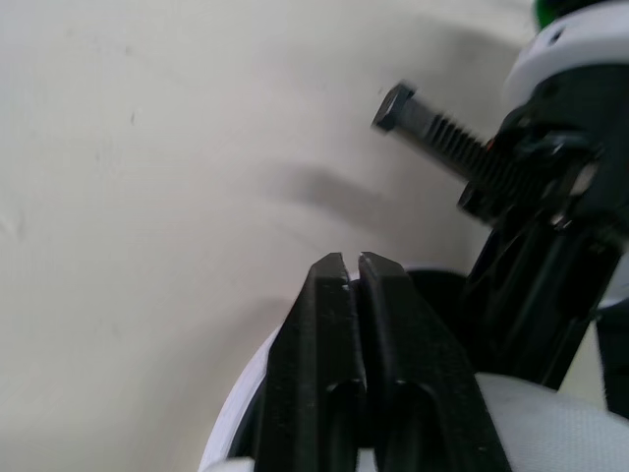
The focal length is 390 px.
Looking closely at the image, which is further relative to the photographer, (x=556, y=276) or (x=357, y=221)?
(x=357, y=221)

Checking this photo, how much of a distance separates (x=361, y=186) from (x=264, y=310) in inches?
2.17

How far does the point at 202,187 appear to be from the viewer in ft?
0.401

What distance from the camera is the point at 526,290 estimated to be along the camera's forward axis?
3.73 inches

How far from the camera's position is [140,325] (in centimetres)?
10.7

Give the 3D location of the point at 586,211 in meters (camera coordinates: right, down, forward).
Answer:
(0.064, -0.006, 0.091)

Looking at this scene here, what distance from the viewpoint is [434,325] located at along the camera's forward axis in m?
0.067

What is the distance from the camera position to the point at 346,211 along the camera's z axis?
0.136 meters

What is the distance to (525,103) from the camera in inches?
4.45

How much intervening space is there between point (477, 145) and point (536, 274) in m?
0.036

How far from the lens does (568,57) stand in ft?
0.339

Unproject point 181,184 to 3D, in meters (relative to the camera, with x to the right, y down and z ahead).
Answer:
(-0.041, -0.016, 0.120)

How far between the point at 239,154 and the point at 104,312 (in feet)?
0.204

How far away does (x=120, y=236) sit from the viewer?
0.364 ft

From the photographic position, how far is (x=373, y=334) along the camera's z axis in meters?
0.068

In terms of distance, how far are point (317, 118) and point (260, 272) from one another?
0.060m

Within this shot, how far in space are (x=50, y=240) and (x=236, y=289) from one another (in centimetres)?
5.2

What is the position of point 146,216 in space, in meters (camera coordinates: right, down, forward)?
(-0.049, -0.006, 0.115)

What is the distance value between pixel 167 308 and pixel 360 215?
0.069m

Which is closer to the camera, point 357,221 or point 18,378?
point 18,378
